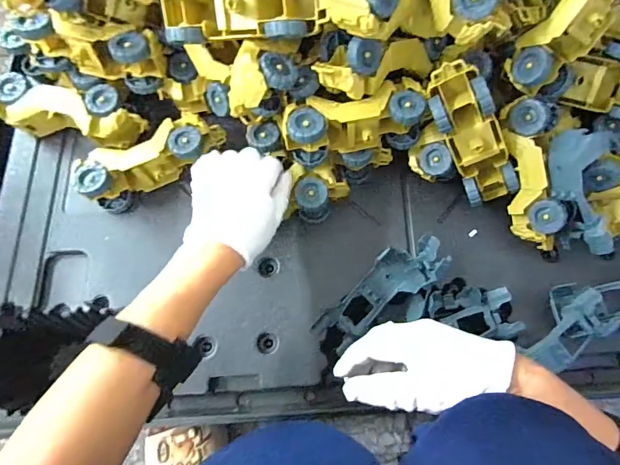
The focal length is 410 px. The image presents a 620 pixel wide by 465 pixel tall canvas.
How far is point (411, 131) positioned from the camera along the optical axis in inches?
18.85

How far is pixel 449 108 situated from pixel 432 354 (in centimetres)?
25.4

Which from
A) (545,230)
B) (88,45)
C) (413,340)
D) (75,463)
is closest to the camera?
(75,463)

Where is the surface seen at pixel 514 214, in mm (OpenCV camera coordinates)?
(242, -21, 451)

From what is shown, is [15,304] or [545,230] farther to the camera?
[15,304]

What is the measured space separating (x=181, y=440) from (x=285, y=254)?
26.2 centimetres

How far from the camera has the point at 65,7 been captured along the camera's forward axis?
17.89 inches

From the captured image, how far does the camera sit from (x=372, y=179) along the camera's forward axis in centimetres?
52.3

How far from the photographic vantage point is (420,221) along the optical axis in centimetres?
50.4

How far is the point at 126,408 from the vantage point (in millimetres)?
303

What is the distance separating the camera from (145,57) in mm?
479

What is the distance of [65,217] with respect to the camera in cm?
54.8

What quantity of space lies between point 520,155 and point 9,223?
2.032ft

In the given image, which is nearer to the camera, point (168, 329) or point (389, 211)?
point (168, 329)

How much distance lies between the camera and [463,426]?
259 millimetres

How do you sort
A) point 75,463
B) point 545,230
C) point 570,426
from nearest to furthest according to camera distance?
point 570,426
point 75,463
point 545,230

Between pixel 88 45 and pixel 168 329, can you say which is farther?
pixel 88 45

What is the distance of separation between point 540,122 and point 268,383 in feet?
1.356

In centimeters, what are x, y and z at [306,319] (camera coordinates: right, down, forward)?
(-0.2, 10.2, 48.3)

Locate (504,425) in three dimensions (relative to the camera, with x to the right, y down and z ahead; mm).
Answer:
(127, 125, 252)

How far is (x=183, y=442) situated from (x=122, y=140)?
386 mm

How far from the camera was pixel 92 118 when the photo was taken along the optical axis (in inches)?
20.53

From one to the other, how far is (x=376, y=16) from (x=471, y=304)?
32.1cm
